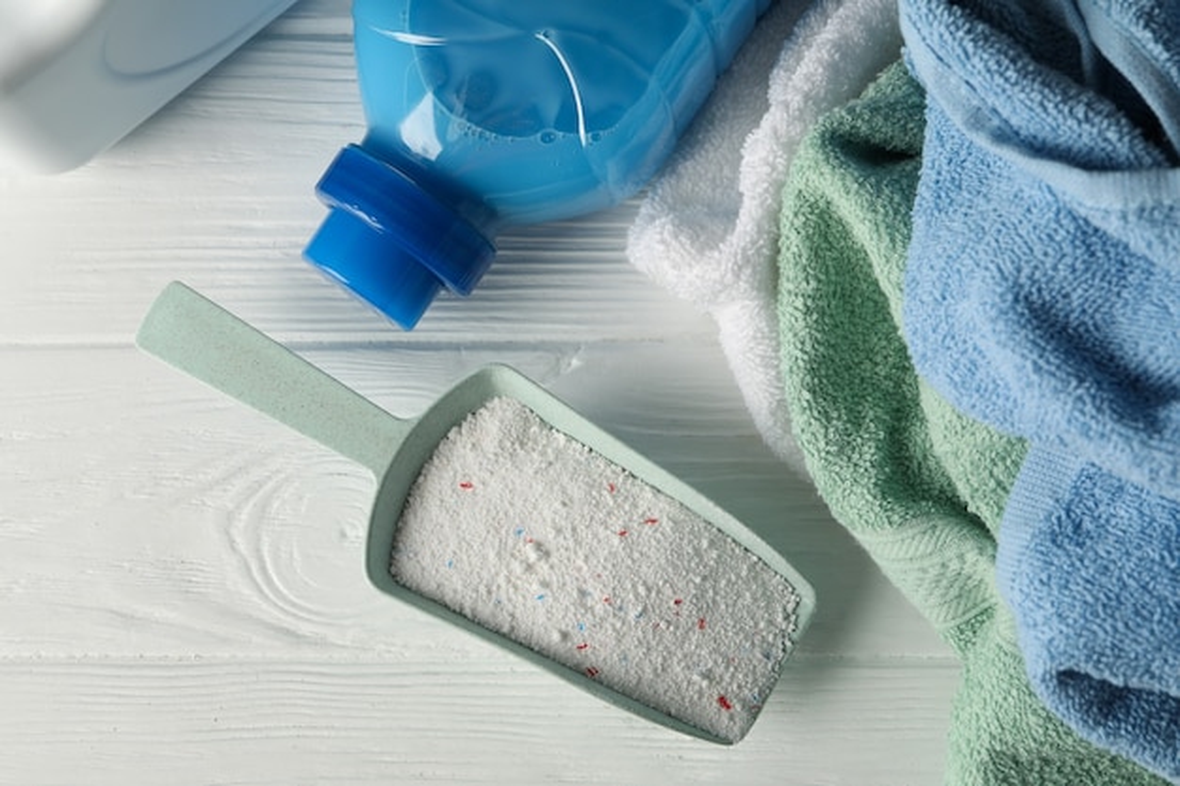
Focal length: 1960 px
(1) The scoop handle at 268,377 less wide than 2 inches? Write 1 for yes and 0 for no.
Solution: 1
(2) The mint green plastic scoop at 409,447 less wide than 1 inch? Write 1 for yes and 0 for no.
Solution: 0
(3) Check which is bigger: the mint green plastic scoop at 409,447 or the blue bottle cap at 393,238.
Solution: The mint green plastic scoop is the bigger object.
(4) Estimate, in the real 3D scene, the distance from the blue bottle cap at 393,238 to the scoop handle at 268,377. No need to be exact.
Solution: They're about 2 inches apart.
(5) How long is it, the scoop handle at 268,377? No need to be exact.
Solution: Approximately 3 inches.
